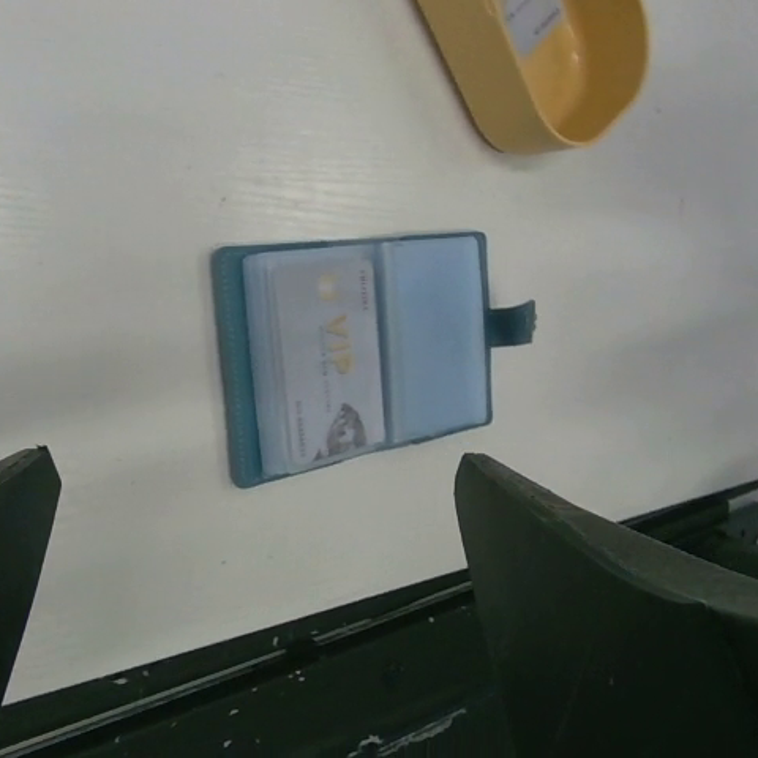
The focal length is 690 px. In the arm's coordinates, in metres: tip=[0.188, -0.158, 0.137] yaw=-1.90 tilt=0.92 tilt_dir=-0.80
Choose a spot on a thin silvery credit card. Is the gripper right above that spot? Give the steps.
Thin silvery credit card: pixel (322, 291)
Where the gripper would land: (92, 398)
Offset right in the image ≈ 0.098 m
Offset up in the image ≈ 0.043 m
Image right, in the arm's axes = (cos(yaw), sin(yaw)) = (cos(-1.90), sin(-1.90)) = (-0.323, -0.946)
Image up, in the arm's axes = (-sin(yaw), cos(yaw)) = (0.946, -0.323)
Move = offset right * image right + offset up * image up = 0.098 * (-0.323, -0.946) + 0.043 * (0.946, -0.323) = (0.009, -0.107) m
New position = tip + move = (0.188, -0.158) + (0.009, -0.107) = (0.197, -0.265) m
Length of the move = sqrt(0.009^2 + (-0.107)^2) = 0.107 m
Lined up (within 0.02 m)? 0.107 >= 0.02, so no
